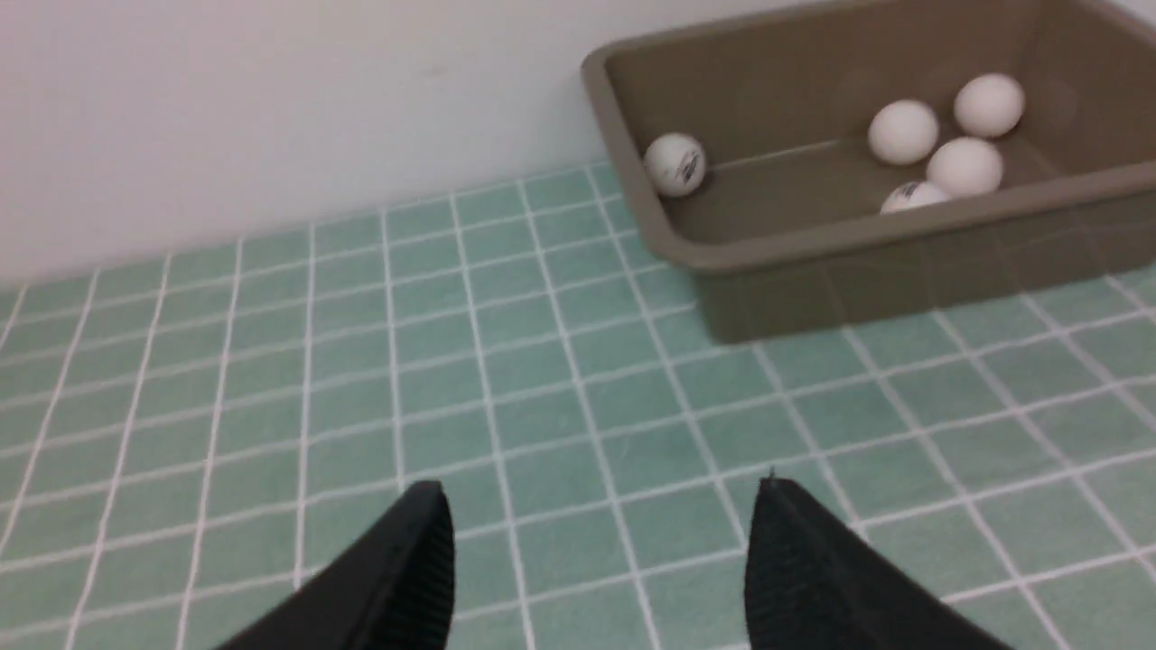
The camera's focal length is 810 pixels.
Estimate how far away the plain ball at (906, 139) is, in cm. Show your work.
Real size ≈ 4.1 cm
Edge pixels: (889, 104), (917, 161)
Size in pixels = √((917 − 889)² + (161 − 104)²) = 64 px
Depth = focal length × real size / size in pixels = 810 × 4.1 / 64 = 51.9 cm
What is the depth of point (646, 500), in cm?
39.1
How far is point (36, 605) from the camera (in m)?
0.39
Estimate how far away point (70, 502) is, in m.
0.43
